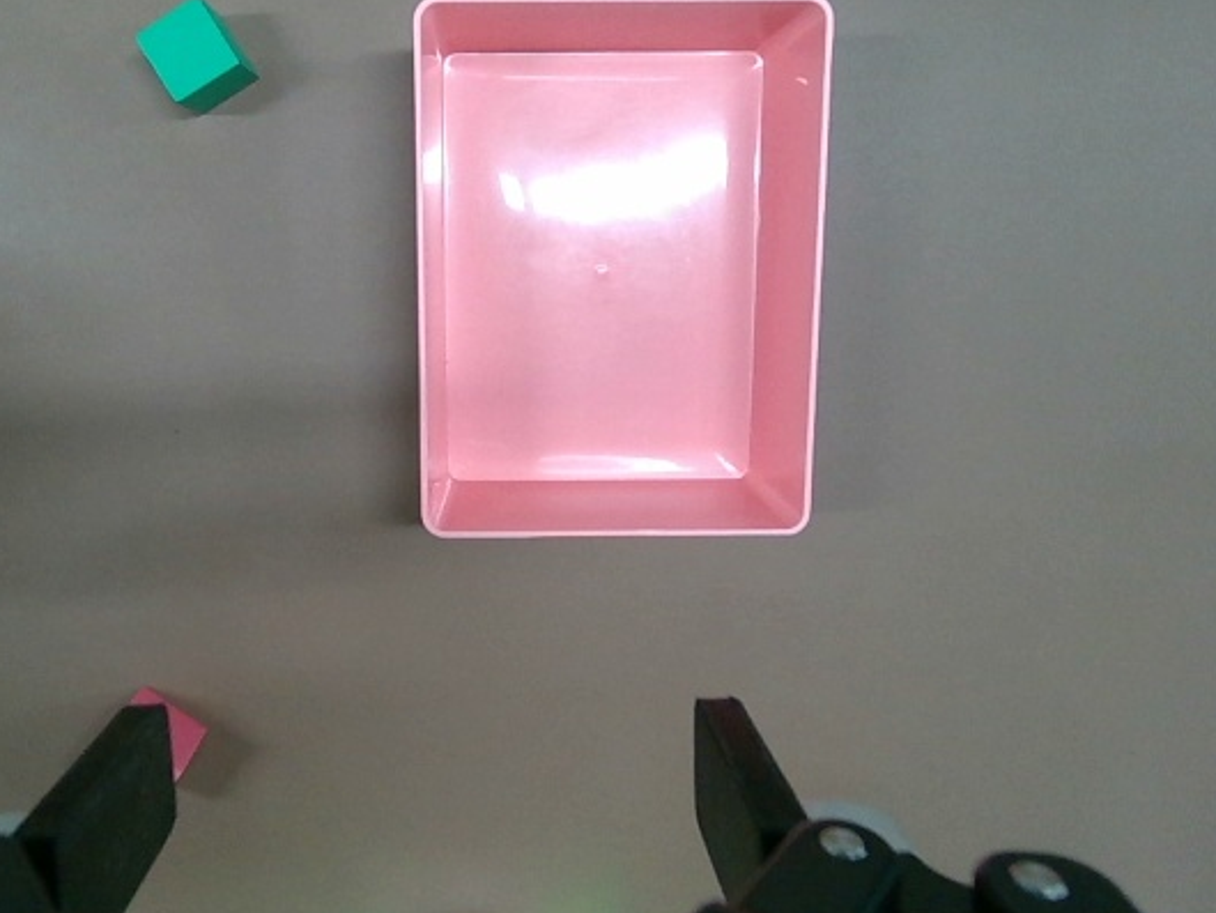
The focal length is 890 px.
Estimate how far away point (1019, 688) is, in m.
0.671
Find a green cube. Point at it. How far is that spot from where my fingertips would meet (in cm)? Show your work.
Where the fingertips would meet: at (434, 714), depth ≈ 16.4 cm
Green cube: at (189, 42), depth ≈ 55.6 cm
Ahead = object depth - fingertip depth = 55.6 - 16.4 = 39.2 cm
Right of the fingertips ≈ -18.0 cm
Down from the fingertips ≈ -27.8 cm
Straight-line distance = sqrt(ahead^2 + right^2 + down^2) = sqrt(39.2^2 + (-18.0)^2 + (-27.8)^2) = 51.3 cm
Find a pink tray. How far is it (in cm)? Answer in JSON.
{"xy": [621, 146], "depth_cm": 61.3}
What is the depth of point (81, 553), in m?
0.661
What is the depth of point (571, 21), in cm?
54.1
